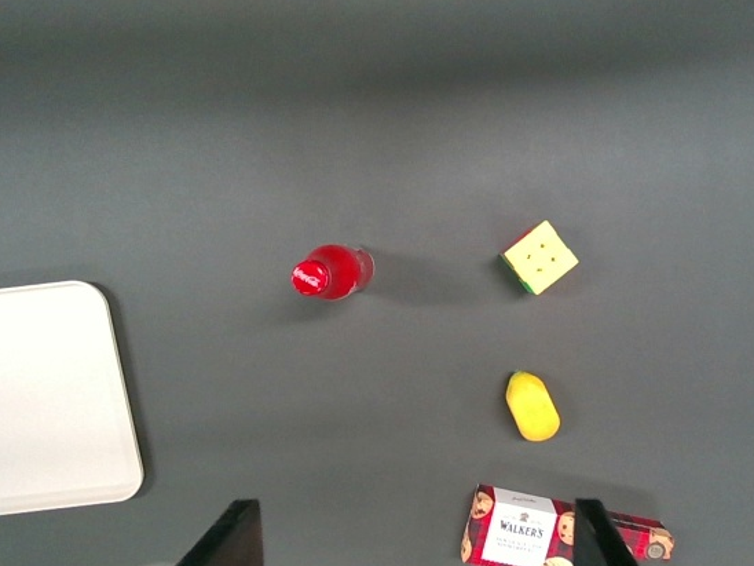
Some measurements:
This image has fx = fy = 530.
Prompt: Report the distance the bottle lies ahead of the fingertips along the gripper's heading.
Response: Ignoring sideways offset, the bottle is ahead of the fingertips along the gripper's axis by 31.7 centimeters.

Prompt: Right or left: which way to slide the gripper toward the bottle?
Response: For alignment with the bottle, the direction of travel is left.

